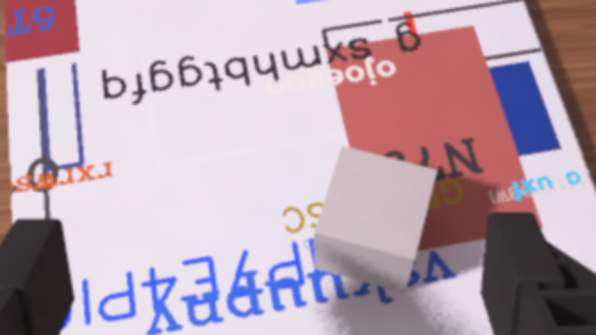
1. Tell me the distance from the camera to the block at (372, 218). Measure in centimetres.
20.5 cm
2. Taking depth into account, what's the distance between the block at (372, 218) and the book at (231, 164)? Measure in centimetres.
5.3 cm
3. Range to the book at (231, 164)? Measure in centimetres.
24.0 cm
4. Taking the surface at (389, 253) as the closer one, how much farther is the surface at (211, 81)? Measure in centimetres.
5.2 cm
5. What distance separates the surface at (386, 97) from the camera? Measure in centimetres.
25.0 cm
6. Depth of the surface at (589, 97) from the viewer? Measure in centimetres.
26.2 cm
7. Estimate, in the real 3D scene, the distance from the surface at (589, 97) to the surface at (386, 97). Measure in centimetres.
6.6 cm
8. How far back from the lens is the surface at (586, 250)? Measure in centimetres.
22.7 cm
